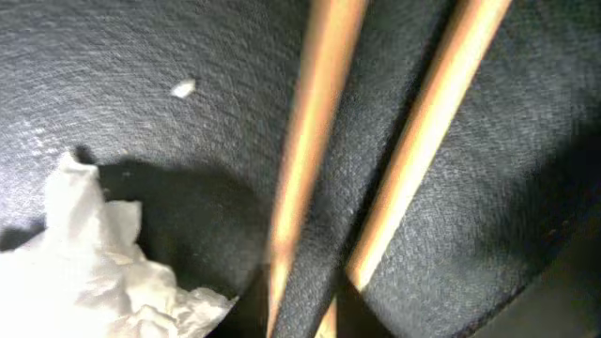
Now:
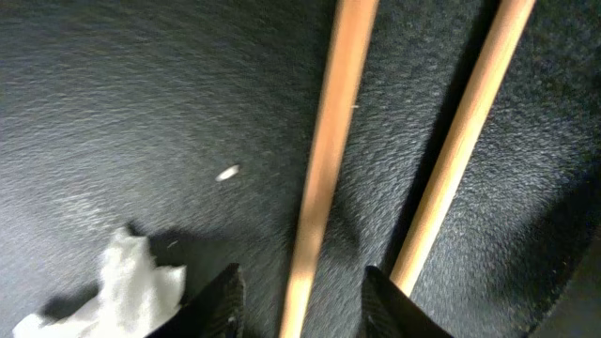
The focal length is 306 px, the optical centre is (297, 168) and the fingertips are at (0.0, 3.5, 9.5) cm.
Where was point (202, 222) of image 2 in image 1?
[157, 150]
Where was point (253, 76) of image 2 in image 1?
out of view
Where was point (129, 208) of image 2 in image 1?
[74, 130]
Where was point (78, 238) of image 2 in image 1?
[21, 164]
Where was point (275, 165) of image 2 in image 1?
[240, 83]
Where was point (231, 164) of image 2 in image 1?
[187, 78]
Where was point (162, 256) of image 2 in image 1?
[115, 188]
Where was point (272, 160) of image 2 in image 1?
[236, 75]
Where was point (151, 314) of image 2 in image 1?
[103, 250]
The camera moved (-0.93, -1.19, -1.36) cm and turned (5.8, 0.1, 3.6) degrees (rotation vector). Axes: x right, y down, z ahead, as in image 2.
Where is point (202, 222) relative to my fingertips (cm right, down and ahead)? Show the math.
Same point in image 1: (157, 150)
Lens distortion: small
Corrected for the turn = (157, 150) rotated by (-5.8, -0.1, -3.6) degrees = (156, 190)
Shift in x = 156 - 202 = -46 px
Pixels from centre = 156 - 297 = -141 px
Depth = (focal length · move right - pixels from centre · move ahead) / shift = (306 · (-0.93) - (-141) · (-1.36)) / (-46) = (-284.58 - 191.76) / (-46) = -476.34 / (-46) = 10.4 cm
Right of the camera = (x - centre x) · depth / focal length = (202 - 297) · 10.4 / 306 = -3.2 cm
Down from the camera = (y - centre y) · depth / focal length = (222 - 168) · 10.4 / 306 = 1.8 cm
Offset = (right, down, depth) - fingertips = (-3.2, 1.8, 10.4) - (0.0, 3.5, 9.5) = (-3.2, -1.7, 0.9) cm
Between the fingers? maybe
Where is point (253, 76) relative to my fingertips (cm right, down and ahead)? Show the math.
Same point in image 1: out of view, so can't triangulate
Depth by eye ≈ 8.3 cm
Right of the camera = (x - centre x) · depth / focal length = (253 - 297) · 8.3 / 306 = -1.2 cm
Down from the camera = (y - centre y) · depth / focal length = (76 - 168) · 8.3 / 306 = -2.5 cm
Offset = (right, down, depth) - fingertips = (-1.2, -2.5, 8.3) - (0.0, 3.5, 9.5) = (-1.2, -6.0, -1.2) cm
Between the fingers? no
